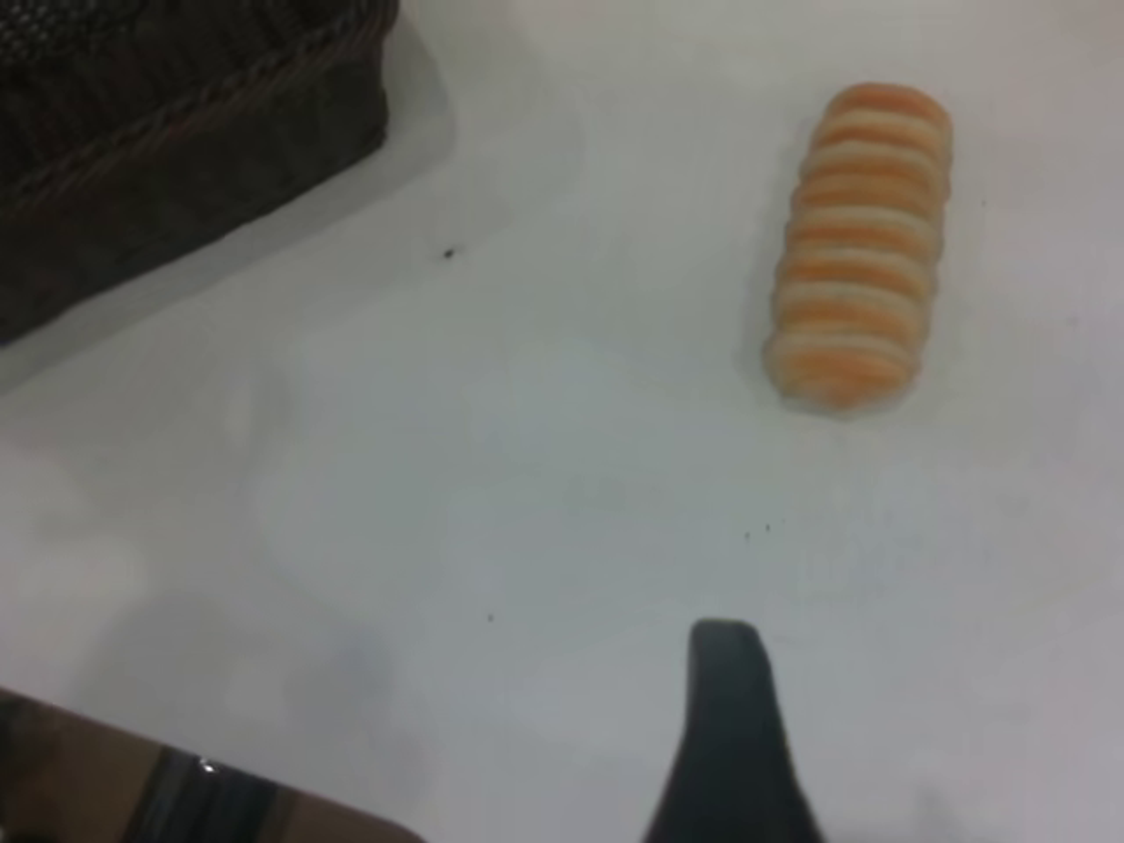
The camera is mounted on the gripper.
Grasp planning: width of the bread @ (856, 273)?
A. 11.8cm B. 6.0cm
B. 6.0cm
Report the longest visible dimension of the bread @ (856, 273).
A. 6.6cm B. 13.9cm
B. 13.9cm
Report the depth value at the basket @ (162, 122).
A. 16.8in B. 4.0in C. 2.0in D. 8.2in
A. 16.8in
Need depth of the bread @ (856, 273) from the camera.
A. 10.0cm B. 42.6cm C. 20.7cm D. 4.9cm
B. 42.6cm
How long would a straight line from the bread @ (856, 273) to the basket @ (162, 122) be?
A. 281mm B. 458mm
A. 281mm
